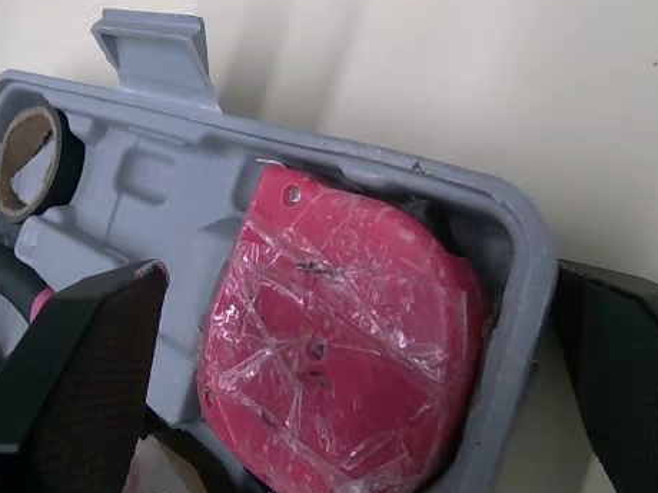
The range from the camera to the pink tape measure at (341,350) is 3.9 inches.
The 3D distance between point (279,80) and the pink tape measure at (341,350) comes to 3.0 inches.
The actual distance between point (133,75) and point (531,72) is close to 3.7 inches.
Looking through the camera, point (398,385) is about 3.6 inches away.
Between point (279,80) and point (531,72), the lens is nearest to point (531,72).
